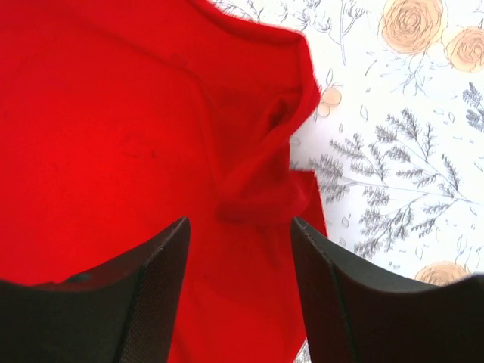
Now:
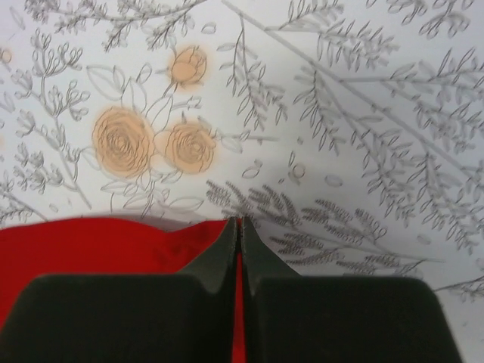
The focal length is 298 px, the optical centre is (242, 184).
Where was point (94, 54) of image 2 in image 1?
out of view
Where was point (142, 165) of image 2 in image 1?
[420, 47]
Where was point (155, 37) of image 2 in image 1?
out of view
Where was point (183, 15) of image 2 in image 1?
out of view
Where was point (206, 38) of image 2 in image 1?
out of view
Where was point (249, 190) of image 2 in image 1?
out of view
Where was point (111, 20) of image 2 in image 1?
out of view
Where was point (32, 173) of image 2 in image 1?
[298, 10]
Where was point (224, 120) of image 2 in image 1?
out of view
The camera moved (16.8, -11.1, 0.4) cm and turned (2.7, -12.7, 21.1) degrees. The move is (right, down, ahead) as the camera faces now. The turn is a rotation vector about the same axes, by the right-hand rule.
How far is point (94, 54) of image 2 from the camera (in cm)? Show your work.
Match in image 1: out of view, so can't triangulate
Depth: about 15.7 cm
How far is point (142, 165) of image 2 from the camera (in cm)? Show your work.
Match in image 1: (420, 47)
Lens distortion: small
Corrected for the turn = (420, 47) rotated by (-2.7, 12.7, -21.1) degrees = (444, -30)
Shift in x = 444 - 142 = 302 px
Pixels from centre = 444 - 242 = 202 px
Depth = (focal length * move right - pixels from centre * move ahead) / shift = (298 * 16.8 - 202 * 0.4) / 302 = (5006.4 - 80.8) / 302 = 4925.6 / 302 = 16.3 cm
